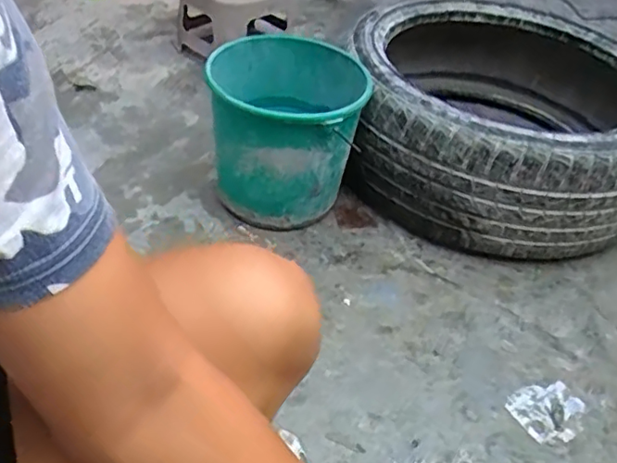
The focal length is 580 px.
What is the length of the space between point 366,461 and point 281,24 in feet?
3.58

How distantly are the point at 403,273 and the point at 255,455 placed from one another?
2.342ft

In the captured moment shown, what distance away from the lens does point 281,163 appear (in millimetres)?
912

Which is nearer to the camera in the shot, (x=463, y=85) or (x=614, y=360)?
(x=614, y=360)

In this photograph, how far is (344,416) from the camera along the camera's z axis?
0.80 metres

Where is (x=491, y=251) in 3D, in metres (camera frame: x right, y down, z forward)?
(0.327, 0.036, 1.033)

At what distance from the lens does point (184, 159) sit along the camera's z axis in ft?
3.95

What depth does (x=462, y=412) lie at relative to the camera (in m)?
0.82

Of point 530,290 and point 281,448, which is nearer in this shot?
point 281,448

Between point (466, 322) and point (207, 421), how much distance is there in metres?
0.69

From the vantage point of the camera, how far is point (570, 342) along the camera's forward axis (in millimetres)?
932

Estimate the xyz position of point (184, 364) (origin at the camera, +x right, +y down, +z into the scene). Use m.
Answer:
(-0.064, 0.069, 0.300)

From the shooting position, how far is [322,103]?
1.05 metres

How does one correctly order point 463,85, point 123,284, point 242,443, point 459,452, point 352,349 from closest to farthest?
point 123,284 < point 242,443 < point 459,452 < point 352,349 < point 463,85

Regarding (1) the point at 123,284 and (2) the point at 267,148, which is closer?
(1) the point at 123,284

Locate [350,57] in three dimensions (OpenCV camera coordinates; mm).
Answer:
(73, -302, 1006)

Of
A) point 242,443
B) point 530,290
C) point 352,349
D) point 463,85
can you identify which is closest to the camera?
point 242,443

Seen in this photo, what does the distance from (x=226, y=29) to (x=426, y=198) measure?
0.67 metres

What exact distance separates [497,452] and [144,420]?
63.1 centimetres

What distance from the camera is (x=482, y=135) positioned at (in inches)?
35.28

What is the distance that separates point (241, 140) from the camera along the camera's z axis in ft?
3.02

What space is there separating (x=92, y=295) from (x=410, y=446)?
61.9 cm

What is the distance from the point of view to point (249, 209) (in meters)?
1.00
